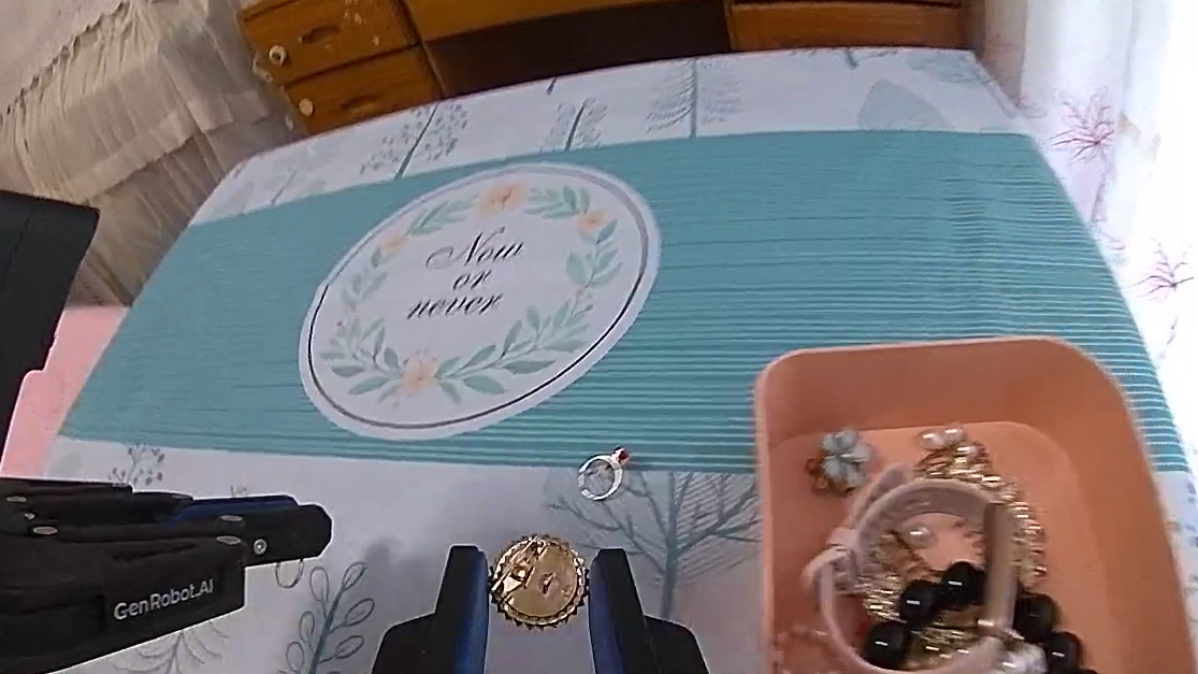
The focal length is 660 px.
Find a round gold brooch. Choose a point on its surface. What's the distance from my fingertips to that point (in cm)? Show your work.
Where the fingertips would meet: at (537, 593), depth ≈ 12.9 cm
Round gold brooch: at (537, 582), depth ≈ 12.4 cm
Forward = object depth - fingertip depth = 12.4 - 12.9 = -0.5 cm
Right of the fingertips ≈ 0.0 cm
Down from the fingertips ≈ -0.4 cm
Distance = √(forward² + right² + down²) = √((-0.5)² + 0.0² + (-0.4)²) = 0.6 cm
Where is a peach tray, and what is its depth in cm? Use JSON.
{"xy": [1051, 416], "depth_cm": 18.3}
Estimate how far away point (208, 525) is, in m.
0.159
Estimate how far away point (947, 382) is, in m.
0.192
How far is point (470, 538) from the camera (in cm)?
25.0
